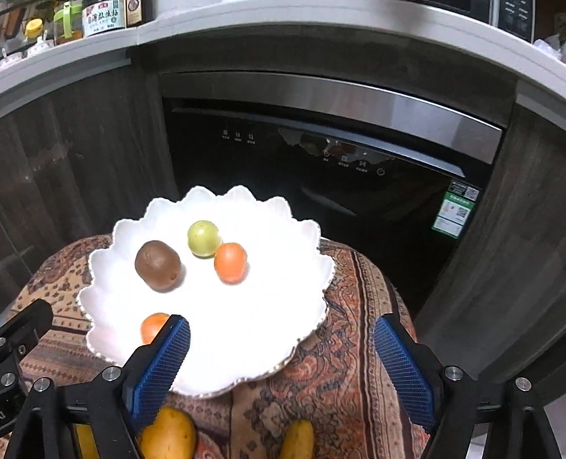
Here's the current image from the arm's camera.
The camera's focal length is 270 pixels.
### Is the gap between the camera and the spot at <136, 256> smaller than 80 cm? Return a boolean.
true

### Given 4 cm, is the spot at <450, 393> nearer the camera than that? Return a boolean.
false

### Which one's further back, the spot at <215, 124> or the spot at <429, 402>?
the spot at <215, 124>

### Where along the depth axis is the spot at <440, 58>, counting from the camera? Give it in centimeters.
23.1 cm

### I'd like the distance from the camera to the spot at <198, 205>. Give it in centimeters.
37.8 cm

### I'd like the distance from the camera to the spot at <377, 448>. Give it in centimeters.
18.2 cm

